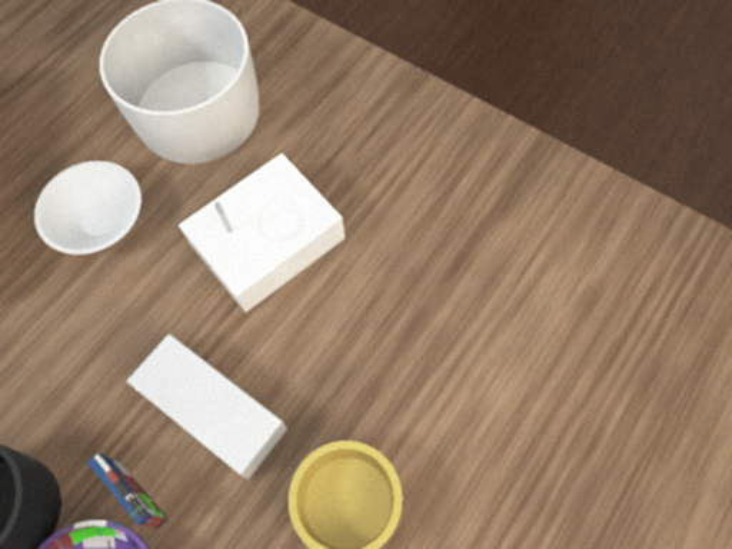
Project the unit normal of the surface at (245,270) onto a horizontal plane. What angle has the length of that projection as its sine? About 0 deg.
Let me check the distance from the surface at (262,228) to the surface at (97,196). About 14.8 centimetres.
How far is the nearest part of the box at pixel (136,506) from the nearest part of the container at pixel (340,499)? About 8.4 centimetres.
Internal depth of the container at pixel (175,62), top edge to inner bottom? About 6.6 centimetres.
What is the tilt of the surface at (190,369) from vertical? About 90 deg.
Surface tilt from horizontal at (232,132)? About 85 deg.
